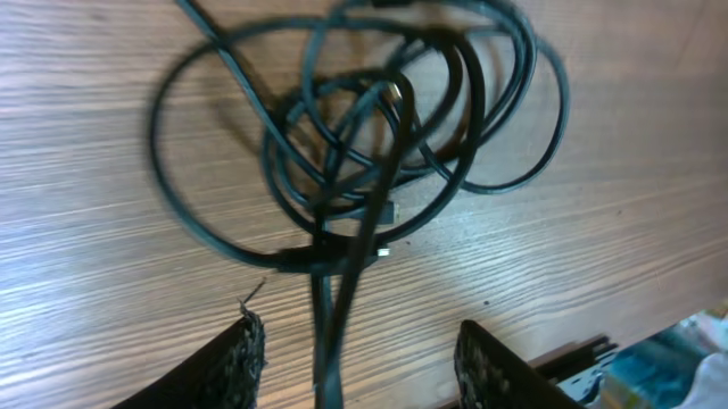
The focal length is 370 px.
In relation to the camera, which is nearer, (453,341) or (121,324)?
(121,324)

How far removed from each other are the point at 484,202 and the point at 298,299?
0.155 meters

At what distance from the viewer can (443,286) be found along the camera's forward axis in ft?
1.009

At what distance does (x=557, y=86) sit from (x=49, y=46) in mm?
290

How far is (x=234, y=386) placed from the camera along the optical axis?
76 millimetres

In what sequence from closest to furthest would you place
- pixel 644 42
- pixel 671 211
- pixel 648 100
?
pixel 644 42
pixel 648 100
pixel 671 211

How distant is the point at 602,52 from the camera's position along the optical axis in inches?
10.54

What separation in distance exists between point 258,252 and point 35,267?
0.345ft

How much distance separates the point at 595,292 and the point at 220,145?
0.443 m

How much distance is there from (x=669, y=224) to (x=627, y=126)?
0.200 meters

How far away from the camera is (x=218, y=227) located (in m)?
0.205

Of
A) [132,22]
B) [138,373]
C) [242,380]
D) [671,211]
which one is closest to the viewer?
[242,380]

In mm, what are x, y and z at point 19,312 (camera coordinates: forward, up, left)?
(181, -53, 171)

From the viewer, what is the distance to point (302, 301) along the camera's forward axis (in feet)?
0.826

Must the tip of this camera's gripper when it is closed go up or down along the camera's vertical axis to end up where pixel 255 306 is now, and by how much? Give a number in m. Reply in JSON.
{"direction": "down", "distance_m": 0.031}

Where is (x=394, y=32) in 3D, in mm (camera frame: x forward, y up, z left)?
(198, 93, -16)

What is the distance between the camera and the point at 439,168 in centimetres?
24.4

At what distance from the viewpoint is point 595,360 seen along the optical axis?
469 mm

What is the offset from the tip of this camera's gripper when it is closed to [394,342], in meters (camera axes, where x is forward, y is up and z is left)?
(0.218, -0.083, -0.026)

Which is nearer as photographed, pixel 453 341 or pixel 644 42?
pixel 644 42

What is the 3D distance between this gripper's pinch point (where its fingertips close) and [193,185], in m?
0.135

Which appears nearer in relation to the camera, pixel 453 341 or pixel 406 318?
pixel 406 318

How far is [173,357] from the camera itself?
0.229 metres

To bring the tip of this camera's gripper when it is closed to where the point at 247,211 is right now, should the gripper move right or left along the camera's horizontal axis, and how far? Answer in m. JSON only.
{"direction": "left", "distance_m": 0.065}

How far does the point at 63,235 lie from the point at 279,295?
0.393ft

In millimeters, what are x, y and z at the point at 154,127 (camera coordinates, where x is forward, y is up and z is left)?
(170, 36, 98)

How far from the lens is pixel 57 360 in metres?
0.199
